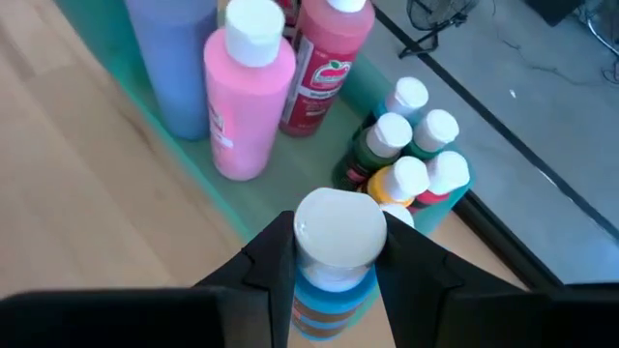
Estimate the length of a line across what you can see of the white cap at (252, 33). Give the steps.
Real span ≈ 2.7 cm
Edges: (225, 33), (281, 33)
Apparent span = 281 - 225 = 56 px
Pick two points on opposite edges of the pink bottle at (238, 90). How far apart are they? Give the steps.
Real span ≈ 4.4 cm
Edges: (208, 90), (287, 90)
Apparent span = 287 - 208 = 79 px
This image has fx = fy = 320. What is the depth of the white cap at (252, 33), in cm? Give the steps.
Distance from the camera = focal length * real span / apparent span = 320 * 2.7 / 56 = 15.4 cm
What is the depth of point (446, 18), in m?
1.43
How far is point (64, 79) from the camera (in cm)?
28.1
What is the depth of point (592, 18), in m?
2.13
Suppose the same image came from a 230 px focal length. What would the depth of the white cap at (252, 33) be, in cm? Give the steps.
Distance from the camera = focal length * real span / apparent span = 230 * 2.7 / 56 = 11.1 cm
